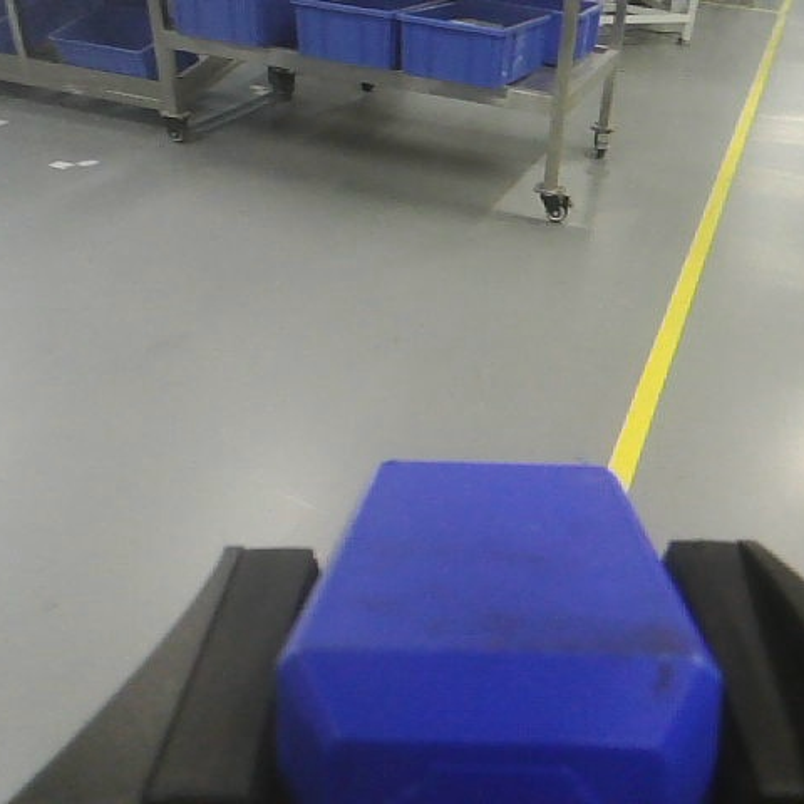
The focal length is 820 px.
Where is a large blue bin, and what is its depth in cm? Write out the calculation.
Pixel: (496, 645)
Endpoints: (292, 633), (697, 633)
Size in the image = 697 - 292 = 405 px
Actual size ≈ 4.2 cm
Depth = focal length * actual size / size in the image = 820 * 4.2 / 405 = 8.5 cm
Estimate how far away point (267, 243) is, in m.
2.407
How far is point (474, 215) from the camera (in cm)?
266.3
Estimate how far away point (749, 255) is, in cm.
252.2
